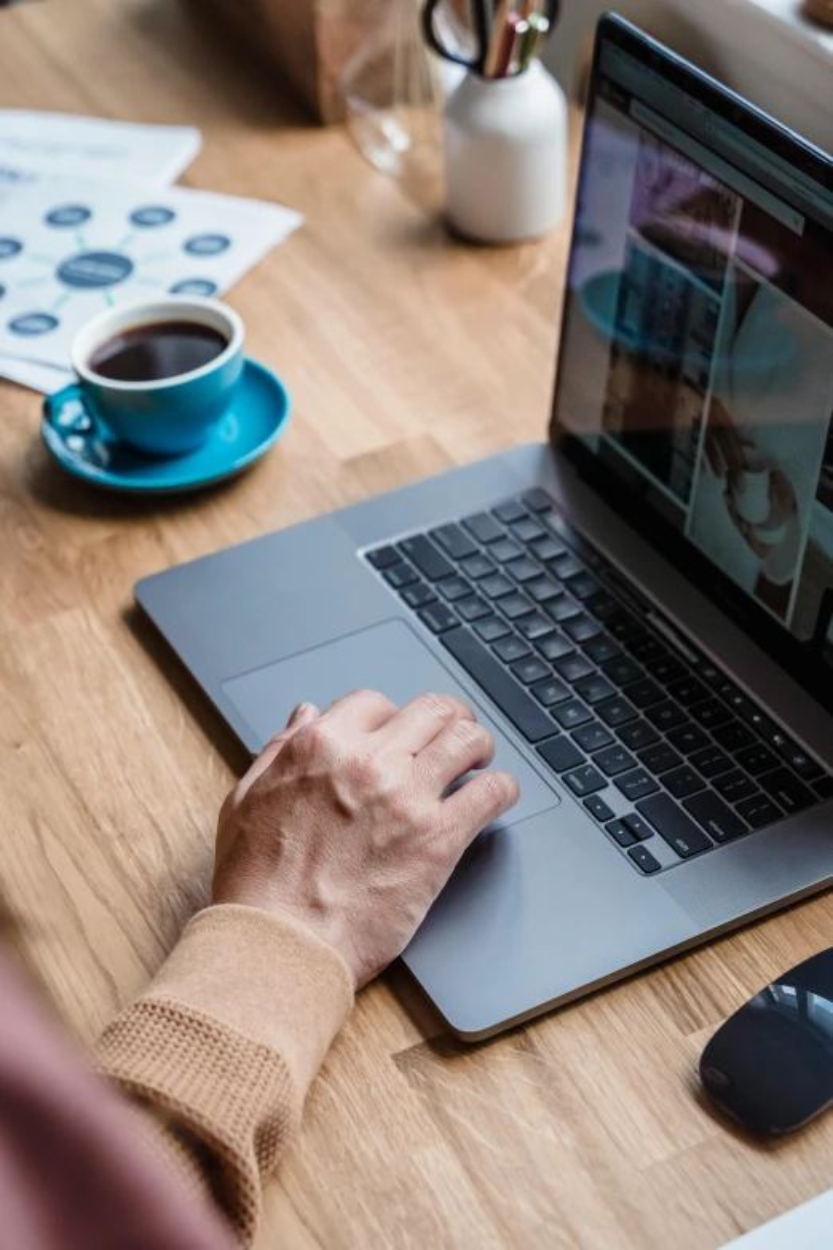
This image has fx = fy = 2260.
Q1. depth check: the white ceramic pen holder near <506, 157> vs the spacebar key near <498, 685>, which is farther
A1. the white ceramic pen holder

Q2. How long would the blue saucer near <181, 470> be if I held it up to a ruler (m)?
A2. around 0.14 meters

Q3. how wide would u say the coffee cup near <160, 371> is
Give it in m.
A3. around 0.09 meters

